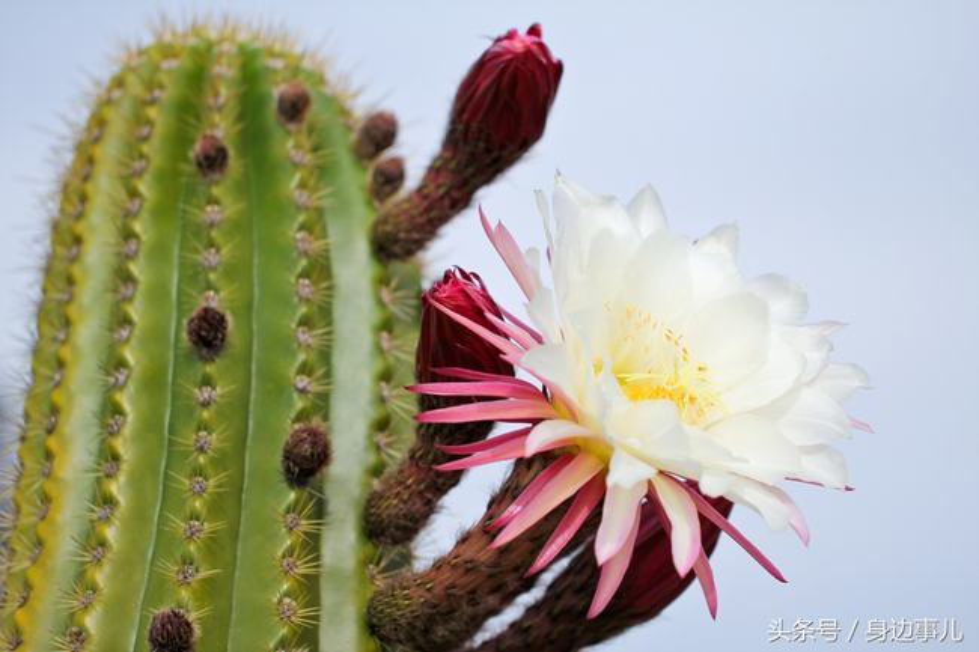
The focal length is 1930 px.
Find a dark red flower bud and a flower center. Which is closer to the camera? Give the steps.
Dark red flower bud: at (476, 139), depth ≈ 77.0 cm
Flower center: at (660, 366), depth ≈ 60.0 cm
Depths: 60.0 < 77.0
Closer to the camera: flower center
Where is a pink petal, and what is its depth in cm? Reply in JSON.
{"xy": [491, 411], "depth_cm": 58.2}
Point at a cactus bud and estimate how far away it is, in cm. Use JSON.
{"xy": [425, 455], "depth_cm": 69.1}
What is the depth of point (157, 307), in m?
0.747
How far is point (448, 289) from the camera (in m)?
0.615
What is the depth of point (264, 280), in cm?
74.9
